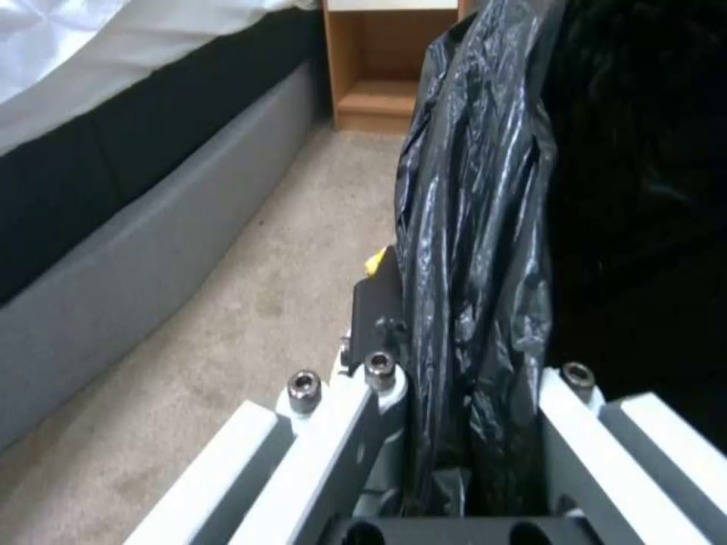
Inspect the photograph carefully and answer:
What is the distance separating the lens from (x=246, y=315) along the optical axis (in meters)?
0.673

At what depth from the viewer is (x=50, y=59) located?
1.421 feet

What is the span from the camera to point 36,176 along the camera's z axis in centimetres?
47.6

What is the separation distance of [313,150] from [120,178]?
0.576m

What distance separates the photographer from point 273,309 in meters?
0.675

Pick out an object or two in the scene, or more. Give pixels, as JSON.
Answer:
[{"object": "trash bin", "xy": [469, 228]}]

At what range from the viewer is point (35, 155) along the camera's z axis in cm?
47.0

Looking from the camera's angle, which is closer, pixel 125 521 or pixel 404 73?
pixel 125 521

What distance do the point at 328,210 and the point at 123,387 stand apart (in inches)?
19.06

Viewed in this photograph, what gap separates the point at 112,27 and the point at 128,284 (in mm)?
289

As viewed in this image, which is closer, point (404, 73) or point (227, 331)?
point (227, 331)

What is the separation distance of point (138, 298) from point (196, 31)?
36.4 centimetres

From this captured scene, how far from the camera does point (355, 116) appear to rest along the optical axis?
1.138 m

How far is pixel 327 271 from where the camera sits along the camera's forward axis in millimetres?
729

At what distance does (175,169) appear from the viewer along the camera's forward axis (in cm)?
67.8

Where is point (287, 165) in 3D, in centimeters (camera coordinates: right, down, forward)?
(-20.6, -22.5, 100.8)

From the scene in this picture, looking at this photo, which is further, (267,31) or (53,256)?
(267,31)

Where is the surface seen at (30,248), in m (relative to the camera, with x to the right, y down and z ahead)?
(-0.444, -0.027, 0.488)
